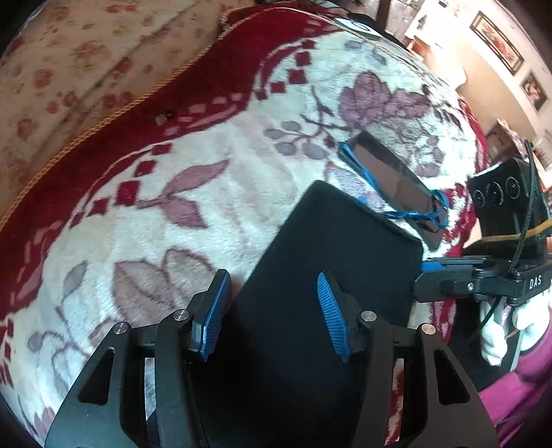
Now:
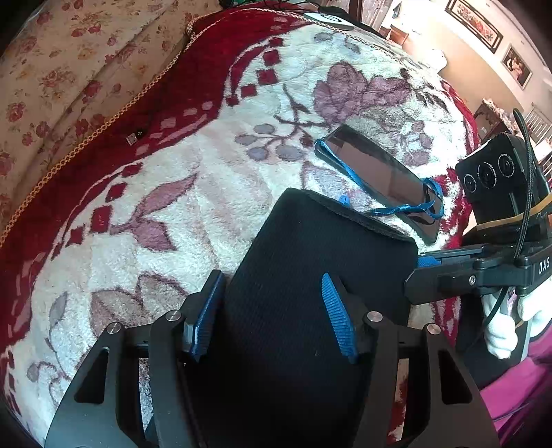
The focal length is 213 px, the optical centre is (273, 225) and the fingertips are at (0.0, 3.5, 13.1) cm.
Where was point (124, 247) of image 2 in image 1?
[152, 221]
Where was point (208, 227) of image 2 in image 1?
[239, 210]
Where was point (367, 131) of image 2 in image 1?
[385, 139]
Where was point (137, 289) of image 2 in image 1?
[163, 263]
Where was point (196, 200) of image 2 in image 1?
[228, 184]
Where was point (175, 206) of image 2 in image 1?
[207, 187]
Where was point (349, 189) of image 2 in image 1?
[366, 191]
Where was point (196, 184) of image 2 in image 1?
[228, 169]
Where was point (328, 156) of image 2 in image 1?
[349, 159]
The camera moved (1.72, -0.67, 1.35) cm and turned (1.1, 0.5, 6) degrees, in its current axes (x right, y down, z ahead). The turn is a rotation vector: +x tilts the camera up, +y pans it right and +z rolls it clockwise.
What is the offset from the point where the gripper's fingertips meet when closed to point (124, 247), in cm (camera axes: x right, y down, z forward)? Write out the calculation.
Match in image 1: (152, 221)
Lens distortion: too large to triangulate
Estimated depth ≈ 12.8 cm
Right of the camera ≈ -11.0 cm
Down from the camera ≈ 1.6 cm
From the fingertips = (right, down, depth) - fingertips = (-11.0, 1.6, 12.8) - (0.0, 3.5, 13.1) = (-11.0, -1.9, -0.3) cm
Would the fingertips close on that exact spot? no
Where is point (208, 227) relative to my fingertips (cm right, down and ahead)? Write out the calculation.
Match in image 1: (239, 210)
Lens distortion: small
Without the rotation = (239, 210) rotated by (-1.1, -0.5, -6) degrees = (236, 218)
Parallax in x = 236 - 208 = 28 px
Pixels from centre = 236 - 273 = -37 px
Depth = (focal length · move right - pixels from centre · move ahead) / parallax = (213 · 1.72 - (-37) · 1.35) / 28 = (366.36 - (-49.95)) / 28 = 416.31 / 28 = 14.9 cm
Right of the camera ≈ -4.7 cm
Down from the camera ≈ 0.1 cm
From the fingertips = (right, down, depth) - fingertips = (-4.7, 0.1, 14.9) - (0.0, 3.5, 13.1) = (-4.7, -3.4, 1.8) cm
Would the fingertips close on that exact spot? no
